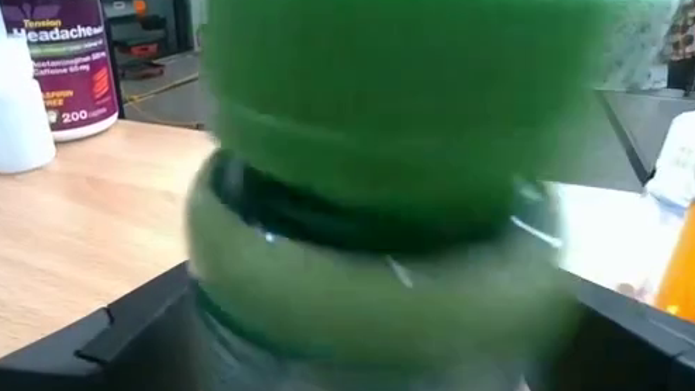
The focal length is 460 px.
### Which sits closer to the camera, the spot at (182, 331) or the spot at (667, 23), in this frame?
the spot at (182, 331)

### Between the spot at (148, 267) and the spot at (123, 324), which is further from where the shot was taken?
the spot at (148, 267)

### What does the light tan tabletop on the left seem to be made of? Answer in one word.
Wood

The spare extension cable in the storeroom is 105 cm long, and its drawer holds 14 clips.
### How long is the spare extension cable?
105 cm

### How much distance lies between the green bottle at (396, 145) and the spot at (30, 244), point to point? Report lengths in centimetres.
16.4 centimeters

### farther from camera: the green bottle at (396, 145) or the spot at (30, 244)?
the spot at (30, 244)

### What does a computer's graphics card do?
It processes and produces the images that are shown on the screen.

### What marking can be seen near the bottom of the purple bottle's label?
The number 200 is printed there in pale characters.

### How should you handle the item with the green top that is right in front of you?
Grip it firmly but gently around its sides and keep it upright so that it doesn't tip or spill.

